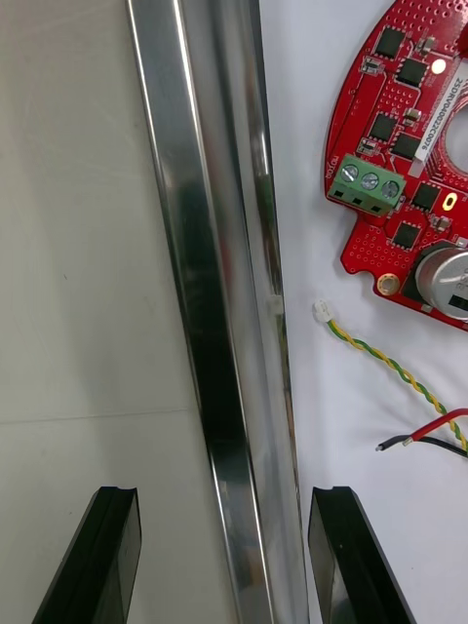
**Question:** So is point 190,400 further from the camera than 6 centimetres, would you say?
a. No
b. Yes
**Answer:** b

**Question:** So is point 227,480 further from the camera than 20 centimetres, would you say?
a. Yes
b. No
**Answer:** b

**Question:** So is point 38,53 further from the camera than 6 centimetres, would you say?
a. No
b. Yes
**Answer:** b

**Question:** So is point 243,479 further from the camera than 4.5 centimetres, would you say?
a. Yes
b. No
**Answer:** a

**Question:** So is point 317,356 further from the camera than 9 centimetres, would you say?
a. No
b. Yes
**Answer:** b

